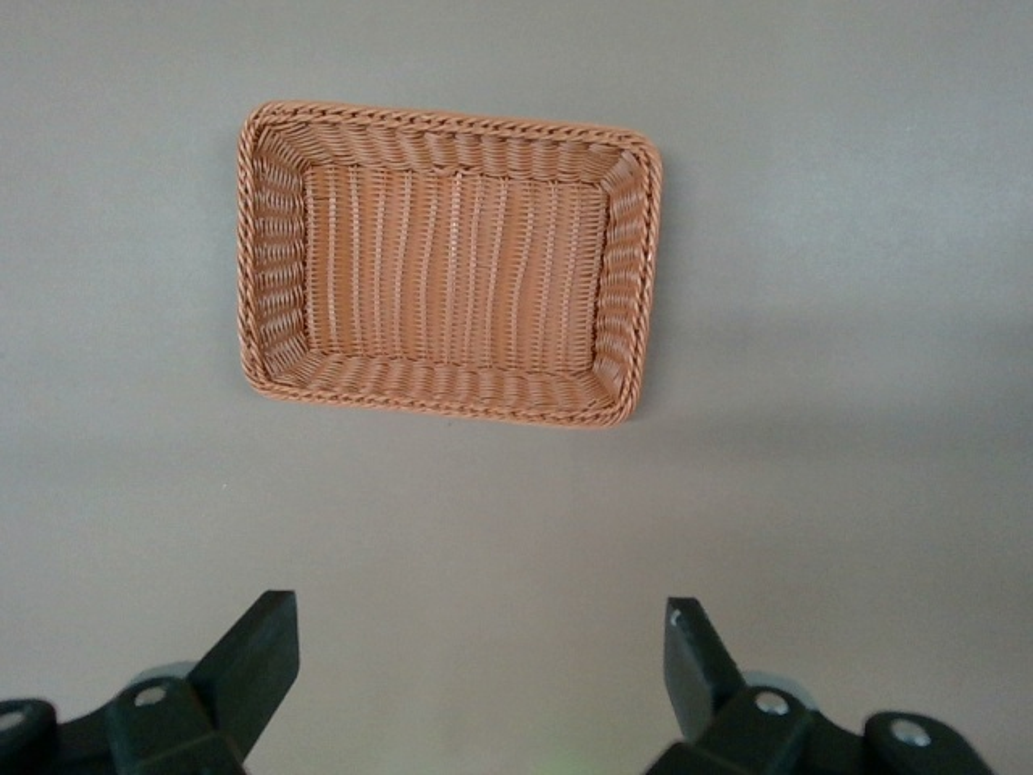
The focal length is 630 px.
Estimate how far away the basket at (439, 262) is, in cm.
53.1
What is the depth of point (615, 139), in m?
0.499
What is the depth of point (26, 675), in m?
0.668
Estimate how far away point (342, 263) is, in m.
0.579
